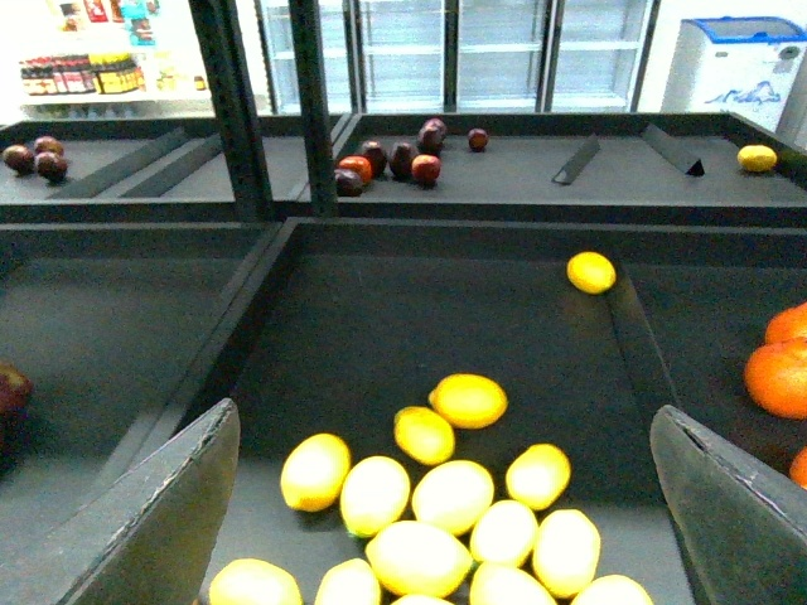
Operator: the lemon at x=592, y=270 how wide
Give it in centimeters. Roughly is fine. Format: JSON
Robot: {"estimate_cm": 8}
